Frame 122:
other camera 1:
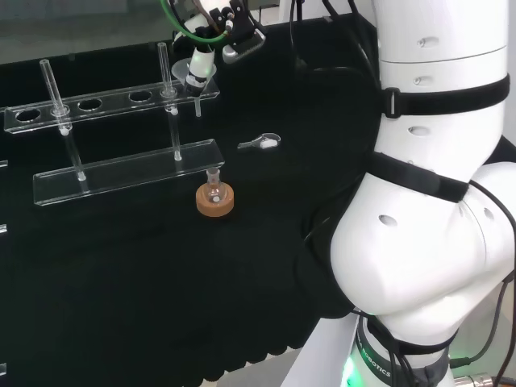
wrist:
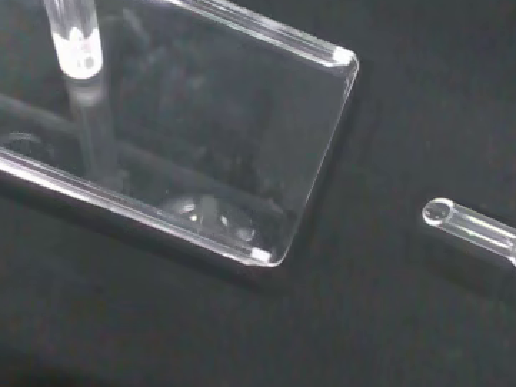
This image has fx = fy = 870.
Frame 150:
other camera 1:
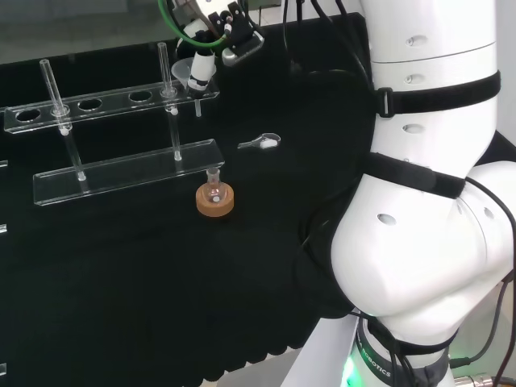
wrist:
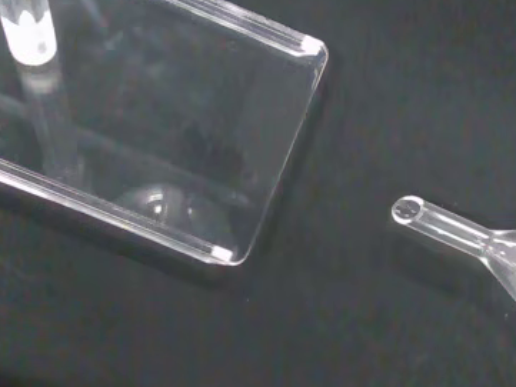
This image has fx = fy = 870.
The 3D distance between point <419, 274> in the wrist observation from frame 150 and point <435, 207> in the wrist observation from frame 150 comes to 0.026 m.
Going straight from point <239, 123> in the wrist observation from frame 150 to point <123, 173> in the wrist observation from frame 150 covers 0.046 m.
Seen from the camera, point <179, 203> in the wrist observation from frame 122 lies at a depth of 0.326 m.
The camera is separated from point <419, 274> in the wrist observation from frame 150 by 0.317 m.
